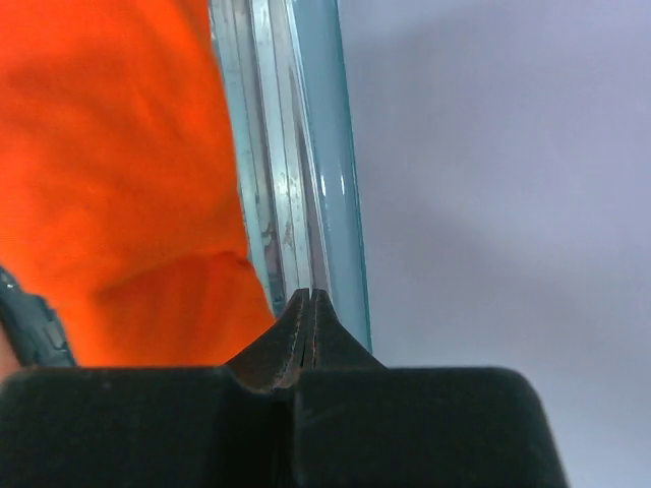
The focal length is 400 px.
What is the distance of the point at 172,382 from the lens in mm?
33

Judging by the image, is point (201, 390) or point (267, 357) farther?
point (267, 357)

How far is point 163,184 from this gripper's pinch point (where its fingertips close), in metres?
0.072

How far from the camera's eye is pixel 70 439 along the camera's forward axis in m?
0.031

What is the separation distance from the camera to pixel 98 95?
140mm

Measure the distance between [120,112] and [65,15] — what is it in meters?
0.033

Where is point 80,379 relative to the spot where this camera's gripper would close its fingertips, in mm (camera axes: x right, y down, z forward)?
(-15, -8, -115)

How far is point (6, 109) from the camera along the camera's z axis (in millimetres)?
126

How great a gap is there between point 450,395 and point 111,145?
0.148m

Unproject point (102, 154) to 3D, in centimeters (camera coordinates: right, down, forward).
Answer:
(-8.0, -3.2, 14.0)

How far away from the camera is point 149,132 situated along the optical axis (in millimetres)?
149

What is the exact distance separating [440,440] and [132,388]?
2.5 cm

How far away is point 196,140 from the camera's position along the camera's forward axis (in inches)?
6.32

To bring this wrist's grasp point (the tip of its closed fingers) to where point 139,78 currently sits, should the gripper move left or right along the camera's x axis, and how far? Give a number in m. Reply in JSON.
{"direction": "left", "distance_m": 0.064}

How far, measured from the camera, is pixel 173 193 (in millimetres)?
154

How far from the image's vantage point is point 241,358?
0.086m

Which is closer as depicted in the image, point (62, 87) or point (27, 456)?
point (27, 456)

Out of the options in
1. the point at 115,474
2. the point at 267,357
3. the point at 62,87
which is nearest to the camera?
the point at 115,474

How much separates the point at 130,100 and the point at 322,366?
12.5 cm

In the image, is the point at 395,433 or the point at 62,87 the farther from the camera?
the point at 62,87

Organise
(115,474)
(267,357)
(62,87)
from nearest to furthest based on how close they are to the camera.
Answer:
1. (115,474)
2. (267,357)
3. (62,87)

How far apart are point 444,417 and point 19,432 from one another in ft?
0.109

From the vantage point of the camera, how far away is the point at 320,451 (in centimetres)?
3.0

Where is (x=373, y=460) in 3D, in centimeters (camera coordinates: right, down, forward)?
(0.3, 1.6, 2.9)

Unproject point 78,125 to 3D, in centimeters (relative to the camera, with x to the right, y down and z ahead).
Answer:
(-8.6, -4.2, 13.6)
